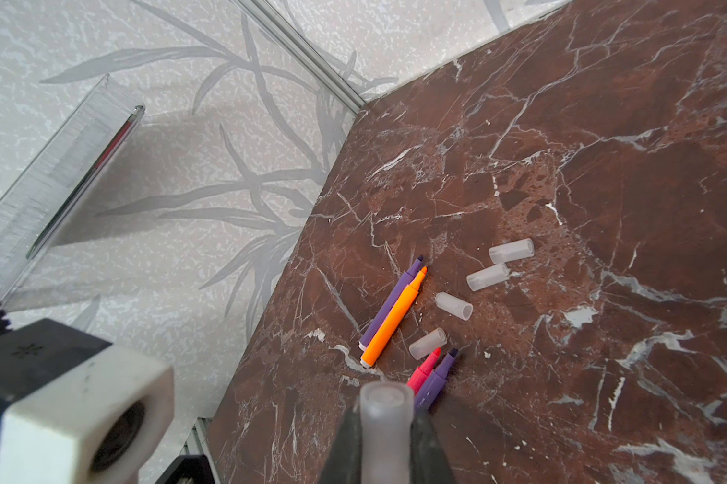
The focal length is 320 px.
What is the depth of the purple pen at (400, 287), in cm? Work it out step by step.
Actual span: about 12.3 cm
Opposite edges: (359, 347), (423, 255)
Span in pixels = sqrt((423 - 359)^2 + (347 - 255)^2) = 112 px
Distance = focal length * actual span / span in pixels = 320 * 12.3 / 112 = 35.1 cm
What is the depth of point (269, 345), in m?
0.56
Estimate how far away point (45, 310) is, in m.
0.50
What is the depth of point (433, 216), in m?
0.41
